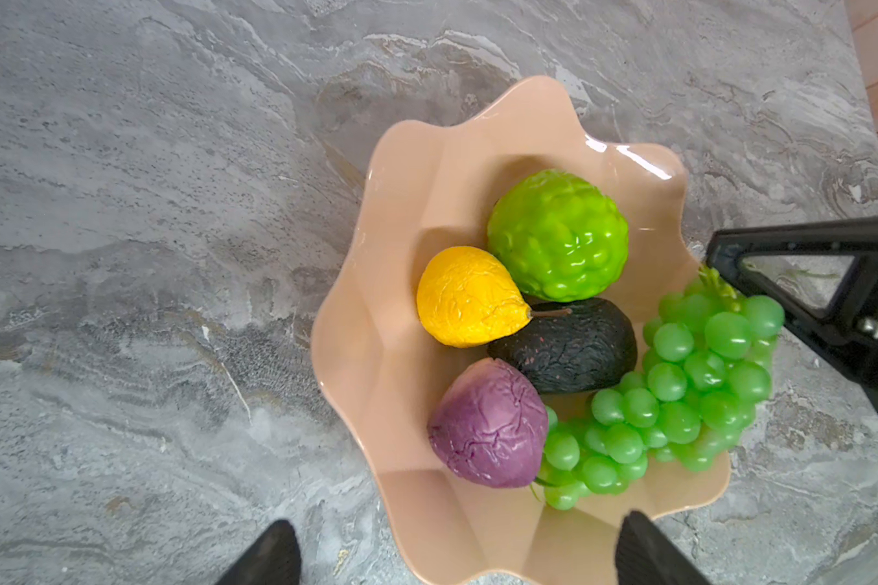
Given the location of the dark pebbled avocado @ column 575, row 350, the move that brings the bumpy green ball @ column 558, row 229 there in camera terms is 1.4 centimetres to the right, 5.9 centimetres down and 2.1 centimetres forward.
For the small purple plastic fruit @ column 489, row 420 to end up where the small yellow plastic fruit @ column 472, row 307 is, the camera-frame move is 0.7 centimetres to the left, 4.7 centimetres up and 1.8 centimetres forward.
